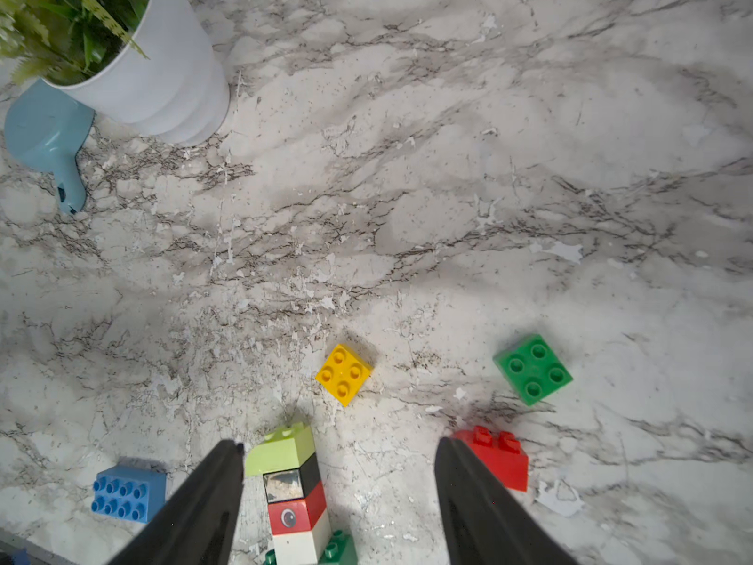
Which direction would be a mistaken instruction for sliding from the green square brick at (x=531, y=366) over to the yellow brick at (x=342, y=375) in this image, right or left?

Right.

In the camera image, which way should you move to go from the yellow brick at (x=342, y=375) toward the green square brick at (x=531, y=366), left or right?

Right.

